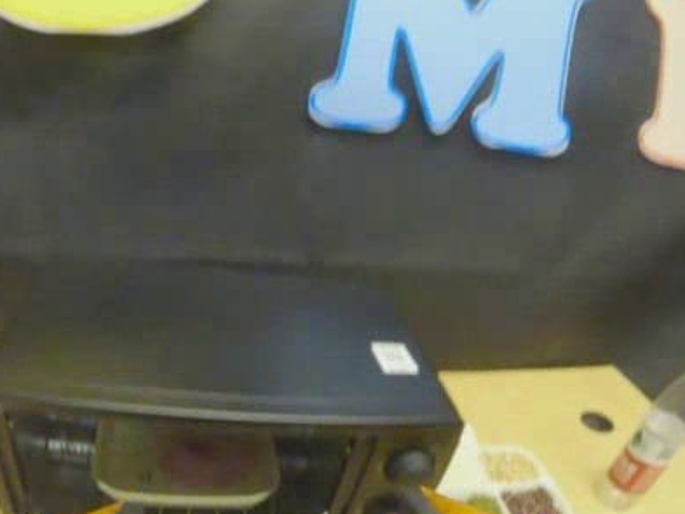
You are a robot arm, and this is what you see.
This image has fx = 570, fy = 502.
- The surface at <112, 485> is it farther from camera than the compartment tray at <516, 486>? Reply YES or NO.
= NO
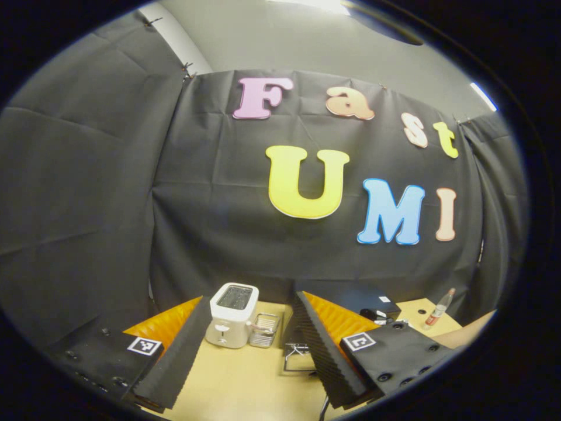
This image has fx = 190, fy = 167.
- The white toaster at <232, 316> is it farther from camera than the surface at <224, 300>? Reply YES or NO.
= NO
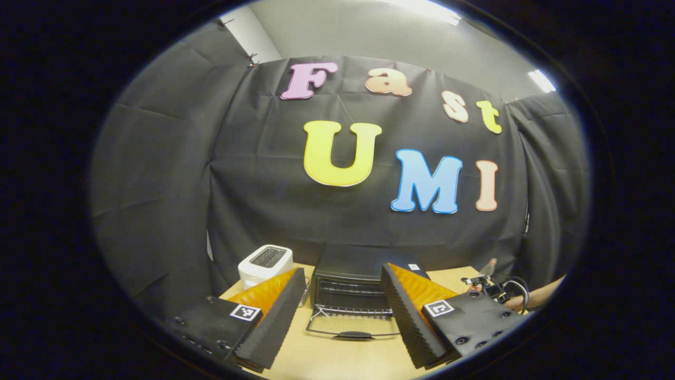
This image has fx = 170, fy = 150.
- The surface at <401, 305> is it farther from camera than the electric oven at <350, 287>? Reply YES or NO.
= NO
